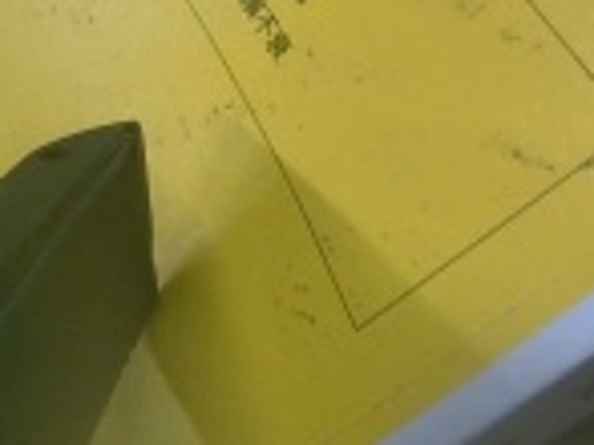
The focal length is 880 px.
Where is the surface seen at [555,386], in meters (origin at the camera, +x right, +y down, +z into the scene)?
(0.026, 0.016, 0.088)

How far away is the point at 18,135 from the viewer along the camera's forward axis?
0.140 m

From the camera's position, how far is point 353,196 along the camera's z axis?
4.39 inches

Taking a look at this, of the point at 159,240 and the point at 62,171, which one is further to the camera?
the point at 159,240

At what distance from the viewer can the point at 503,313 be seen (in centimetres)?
9.6

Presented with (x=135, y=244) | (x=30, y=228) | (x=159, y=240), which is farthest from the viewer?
(x=159, y=240)

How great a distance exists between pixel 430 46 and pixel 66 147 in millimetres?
46

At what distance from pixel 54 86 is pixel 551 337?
0.297 feet

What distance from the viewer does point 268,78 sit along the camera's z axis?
4.84 inches

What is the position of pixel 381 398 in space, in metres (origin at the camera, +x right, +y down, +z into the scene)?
(0.010, 0.020, 0.101)

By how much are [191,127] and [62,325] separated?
0.056 meters

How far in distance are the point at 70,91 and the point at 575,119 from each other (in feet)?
0.264

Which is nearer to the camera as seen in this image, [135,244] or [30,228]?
[30,228]

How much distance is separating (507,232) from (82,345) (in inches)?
1.82

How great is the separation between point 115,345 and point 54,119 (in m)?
0.057

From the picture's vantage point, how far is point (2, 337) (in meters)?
0.066

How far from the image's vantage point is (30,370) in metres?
0.071

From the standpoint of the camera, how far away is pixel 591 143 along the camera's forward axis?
0.095 metres

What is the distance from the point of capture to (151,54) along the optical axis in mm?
136

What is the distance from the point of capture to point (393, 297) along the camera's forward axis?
10.4 cm

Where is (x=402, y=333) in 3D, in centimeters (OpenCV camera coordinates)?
(1.2, 1.3, 10.2)

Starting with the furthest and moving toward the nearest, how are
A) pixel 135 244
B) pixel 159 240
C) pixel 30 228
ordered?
pixel 159 240, pixel 135 244, pixel 30 228
